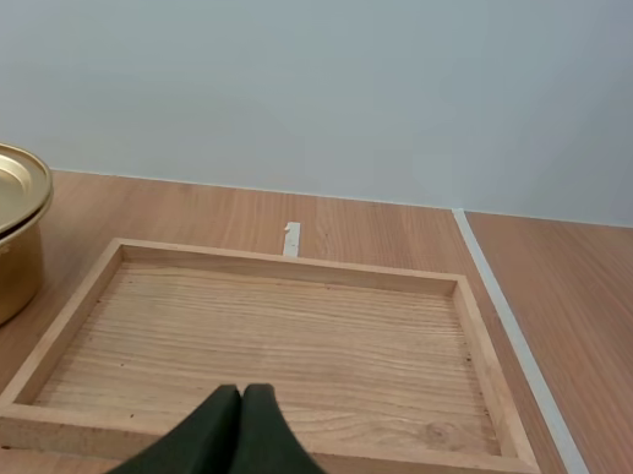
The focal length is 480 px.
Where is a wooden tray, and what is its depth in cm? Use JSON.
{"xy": [377, 359], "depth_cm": 29.2}
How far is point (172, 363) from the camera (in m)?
0.275
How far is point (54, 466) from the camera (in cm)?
22.7
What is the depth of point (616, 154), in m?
0.440
